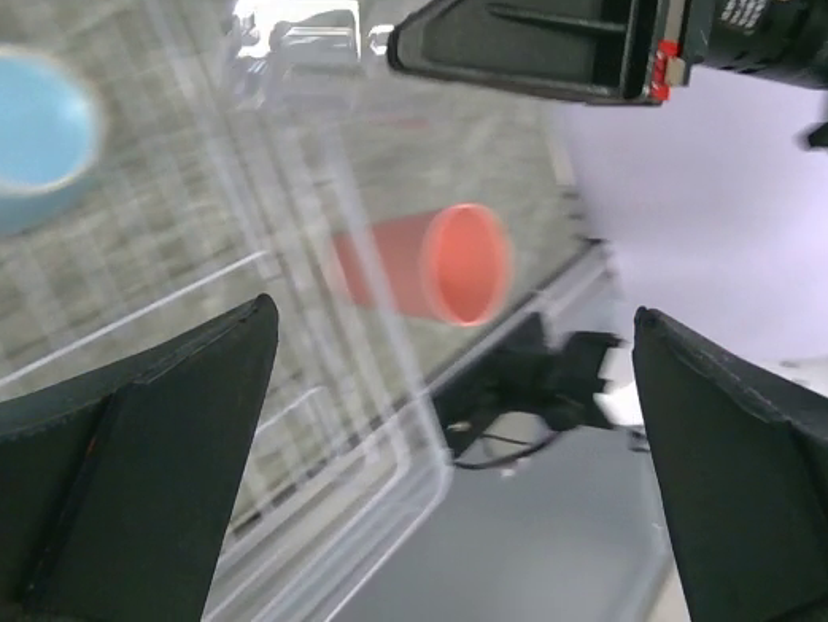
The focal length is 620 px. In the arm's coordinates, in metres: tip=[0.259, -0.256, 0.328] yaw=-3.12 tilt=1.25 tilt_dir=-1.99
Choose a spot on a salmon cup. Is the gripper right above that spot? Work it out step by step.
Salmon cup: pixel (448, 264)
Where the gripper would land: (23, 323)
Offset right in the picture ≈ 0.258 m
Offset up in the picture ≈ 0.053 m
Picture right, in the arm's axes = (cos(yaw), sin(yaw)) = (cos(-3.12), sin(-3.12)) = (-1.000, -0.022)
Picture up, in the arm's axes = (-sin(yaw), cos(yaw)) = (0.022, -1.000)
Move = offset right × picture right + offset up × picture up = 0.258 × (-1.000, -0.022) + 0.053 × (0.022, -1.000) = (-0.257, -0.059) m
New position = tip + move = (0.259, -0.256) + (-0.257, -0.059) = (0.002, -0.315) m
Length of the move = √((-0.257)² + (-0.059)²) = 0.264 m
Lined up (within 0.02 m)? 0.264 ≥ 0.02, so no
